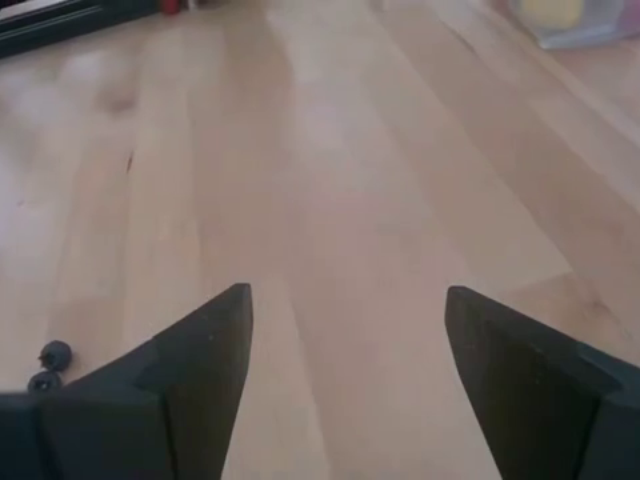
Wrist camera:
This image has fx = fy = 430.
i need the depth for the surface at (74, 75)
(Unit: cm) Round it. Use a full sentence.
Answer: From the lens, the surface at (74, 75) is about 45 centimeters away.
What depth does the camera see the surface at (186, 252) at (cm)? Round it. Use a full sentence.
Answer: From the lens, the surface at (186, 252) is about 26 centimeters away.
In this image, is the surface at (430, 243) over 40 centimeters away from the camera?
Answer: No.
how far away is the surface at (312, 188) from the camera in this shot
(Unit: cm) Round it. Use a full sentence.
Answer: Along the camera's viewing axis, the surface at (312, 188) is 28 centimeters out.
